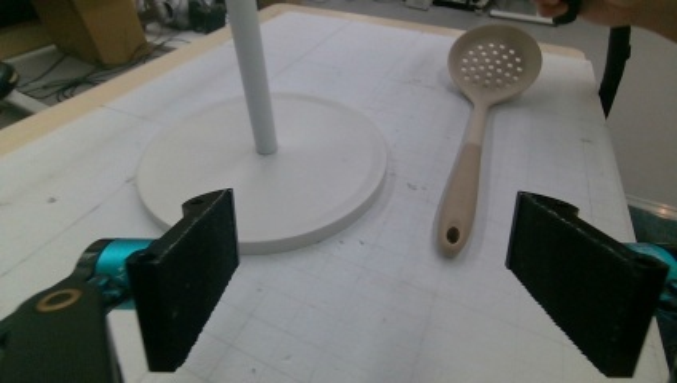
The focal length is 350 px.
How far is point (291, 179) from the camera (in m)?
0.276
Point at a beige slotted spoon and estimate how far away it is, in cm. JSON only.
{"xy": [494, 55], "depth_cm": 40.8}
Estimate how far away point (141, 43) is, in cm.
202.3
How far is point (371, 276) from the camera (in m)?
0.225
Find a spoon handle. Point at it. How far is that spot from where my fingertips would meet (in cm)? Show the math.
Where the fingertips would meet: pixel (368, 214), depth ~ 11.4 cm
Spoon handle: pixel (454, 214), depth ~ 24.6 cm
Ahead = object depth - fingertip depth = 24.6 - 11.4 = 13.2 cm
Right of the fingertips ~ 7.2 cm
Down from the fingertips ~ 0.9 cm
Total distance = sqrt(ahead**2 + right**2 + down**2) = sqrt(13.2**2 + 7.2**2 + 0.9**2) = 15.1 cm
